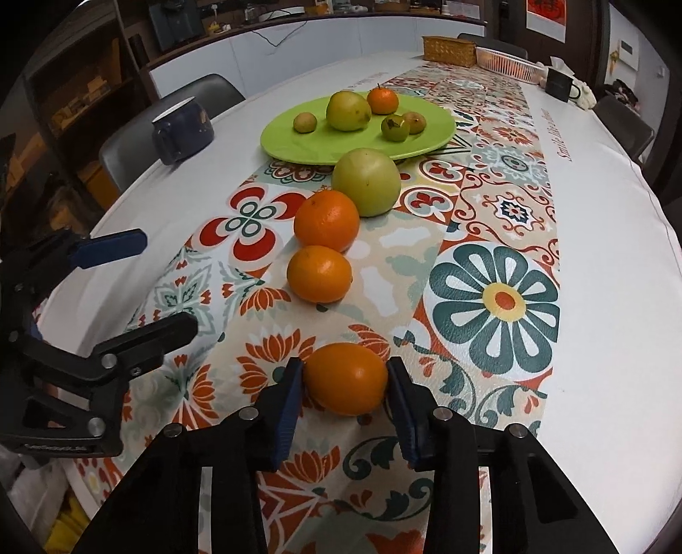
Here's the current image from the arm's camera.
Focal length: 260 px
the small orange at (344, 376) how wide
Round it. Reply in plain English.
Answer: 4 centimetres wide.
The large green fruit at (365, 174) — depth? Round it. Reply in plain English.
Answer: The large green fruit at (365, 174) sits about 16 centimetres away.
